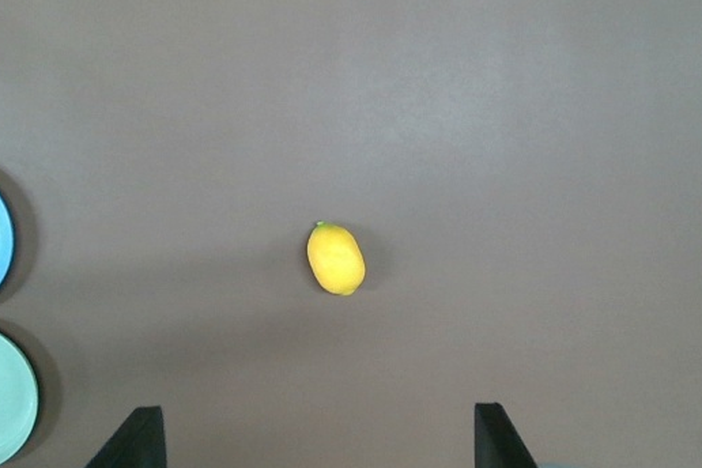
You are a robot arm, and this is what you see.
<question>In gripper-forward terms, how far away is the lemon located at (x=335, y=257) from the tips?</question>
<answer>42.9 cm</answer>
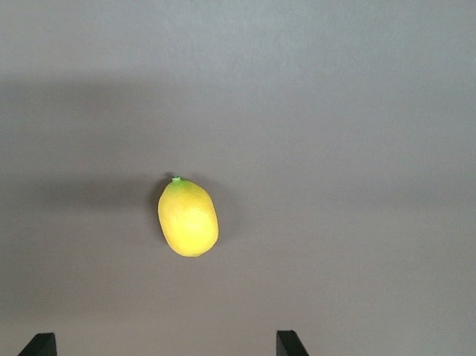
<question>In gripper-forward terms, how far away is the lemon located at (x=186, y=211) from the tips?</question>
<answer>21.2 cm</answer>
